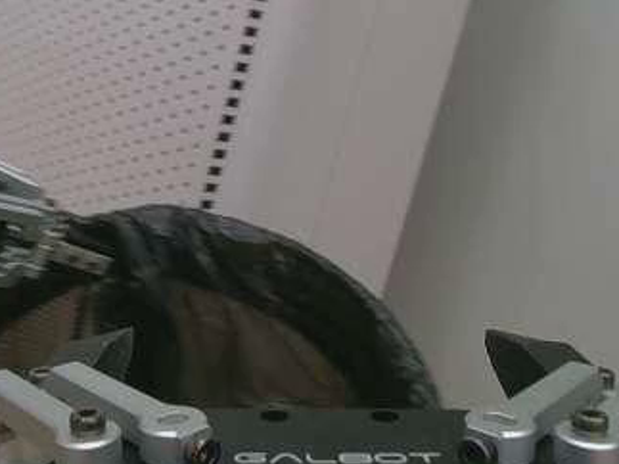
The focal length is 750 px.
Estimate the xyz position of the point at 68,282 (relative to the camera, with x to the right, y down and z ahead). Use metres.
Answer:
(-0.117, 0.024, 0.359)

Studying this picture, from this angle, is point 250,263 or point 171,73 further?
point 171,73

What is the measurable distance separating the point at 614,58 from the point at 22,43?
68.9 cm

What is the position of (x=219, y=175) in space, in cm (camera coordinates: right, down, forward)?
(-7.1, -4.5, 58.8)

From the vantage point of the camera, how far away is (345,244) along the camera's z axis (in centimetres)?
72.8

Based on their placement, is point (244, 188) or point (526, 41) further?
point (526, 41)

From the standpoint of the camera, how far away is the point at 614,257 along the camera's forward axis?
927mm

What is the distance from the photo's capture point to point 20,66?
0.742 metres

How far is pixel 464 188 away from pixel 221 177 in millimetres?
538

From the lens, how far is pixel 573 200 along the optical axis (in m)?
0.954

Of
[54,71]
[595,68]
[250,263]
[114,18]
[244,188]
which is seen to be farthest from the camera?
[595,68]

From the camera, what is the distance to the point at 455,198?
41.52 inches

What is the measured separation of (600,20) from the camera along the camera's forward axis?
92.4 centimetres

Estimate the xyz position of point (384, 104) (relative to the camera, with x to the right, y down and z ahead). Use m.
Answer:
(0.069, -0.119, 0.693)

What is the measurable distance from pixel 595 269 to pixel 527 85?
0.250 metres

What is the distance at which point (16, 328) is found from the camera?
1.157ft

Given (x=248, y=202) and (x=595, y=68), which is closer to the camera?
(x=248, y=202)

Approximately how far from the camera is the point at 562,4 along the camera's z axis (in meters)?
0.951

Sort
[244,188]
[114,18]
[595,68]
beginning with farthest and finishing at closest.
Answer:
1. [595,68]
2. [114,18]
3. [244,188]

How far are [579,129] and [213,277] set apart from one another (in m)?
0.708

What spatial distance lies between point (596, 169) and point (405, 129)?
326 millimetres

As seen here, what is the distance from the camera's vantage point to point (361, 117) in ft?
2.201

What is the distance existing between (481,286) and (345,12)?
0.544 metres
